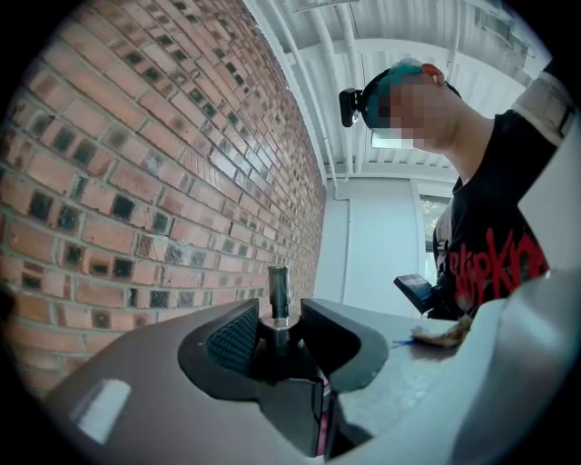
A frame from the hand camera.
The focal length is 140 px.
camera range to the metal pump at pixel (278, 297): 93 mm
measured depth of point (313, 176): 1433 mm
point (255, 202) z-depth: 595 mm
